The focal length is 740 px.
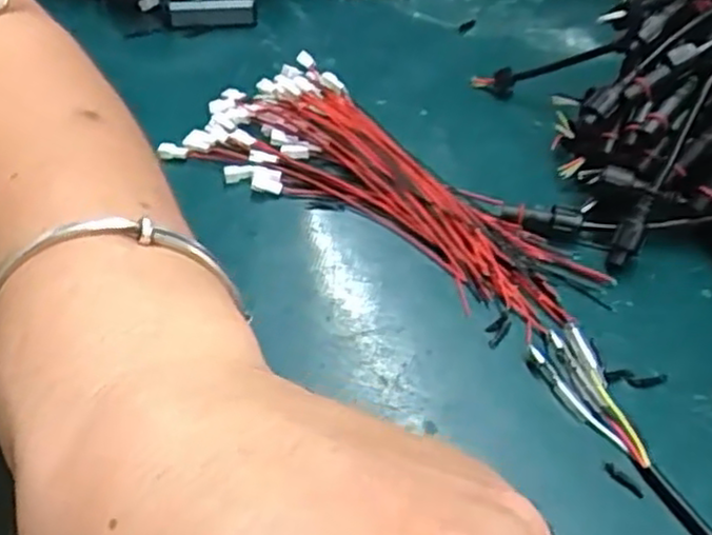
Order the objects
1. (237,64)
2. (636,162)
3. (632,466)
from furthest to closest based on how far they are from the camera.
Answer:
1. (237,64)
2. (636,162)
3. (632,466)

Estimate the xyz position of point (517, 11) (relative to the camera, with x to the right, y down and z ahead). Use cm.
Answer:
(10.7, -17.0, 49.2)

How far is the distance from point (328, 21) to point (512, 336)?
257 mm

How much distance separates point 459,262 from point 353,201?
58mm

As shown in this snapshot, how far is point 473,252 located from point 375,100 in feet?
0.408

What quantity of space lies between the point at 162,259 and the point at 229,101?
21.4 centimetres

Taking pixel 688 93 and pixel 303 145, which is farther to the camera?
pixel 303 145

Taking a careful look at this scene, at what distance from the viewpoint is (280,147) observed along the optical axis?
35.0 cm

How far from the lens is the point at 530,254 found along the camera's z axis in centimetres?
30.4

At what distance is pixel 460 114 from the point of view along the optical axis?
0.377 m

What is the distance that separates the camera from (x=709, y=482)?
0.770 feet

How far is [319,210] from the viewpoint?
328 millimetres

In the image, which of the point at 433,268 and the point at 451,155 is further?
the point at 451,155

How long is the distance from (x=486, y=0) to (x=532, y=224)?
0.802ft

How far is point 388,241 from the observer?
31.4 cm

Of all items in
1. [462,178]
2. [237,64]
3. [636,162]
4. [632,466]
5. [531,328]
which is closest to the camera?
[632,466]

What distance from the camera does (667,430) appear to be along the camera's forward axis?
0.820 ft

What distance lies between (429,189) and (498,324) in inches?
2.85

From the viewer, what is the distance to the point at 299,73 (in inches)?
15.34

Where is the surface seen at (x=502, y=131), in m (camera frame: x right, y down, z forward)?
(0.073, -0.068, 0.368)

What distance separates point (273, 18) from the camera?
447 mm

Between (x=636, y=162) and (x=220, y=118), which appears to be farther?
(x=220, y=118)

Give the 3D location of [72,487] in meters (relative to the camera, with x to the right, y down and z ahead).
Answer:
(-0.048, 0.037, 0.125)
